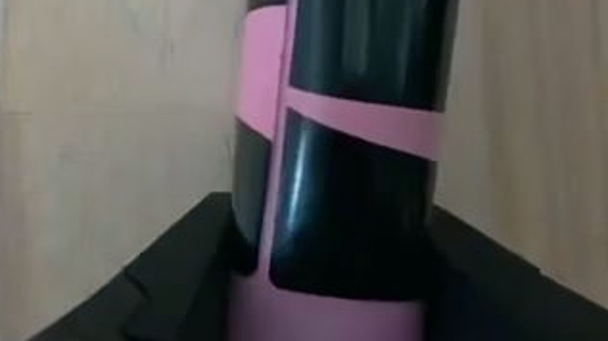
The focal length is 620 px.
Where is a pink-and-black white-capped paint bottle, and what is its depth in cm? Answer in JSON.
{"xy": [353, 108], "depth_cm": 8.3}
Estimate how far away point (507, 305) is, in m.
0.067
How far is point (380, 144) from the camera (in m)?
0.083
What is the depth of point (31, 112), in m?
0.109
